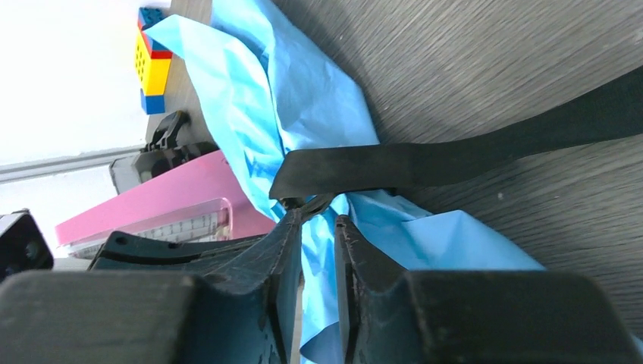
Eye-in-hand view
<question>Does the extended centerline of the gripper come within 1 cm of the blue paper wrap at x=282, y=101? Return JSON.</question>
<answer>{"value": false}</answer>
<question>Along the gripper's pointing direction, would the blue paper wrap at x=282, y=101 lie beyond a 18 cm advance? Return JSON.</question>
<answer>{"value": false}</answer>
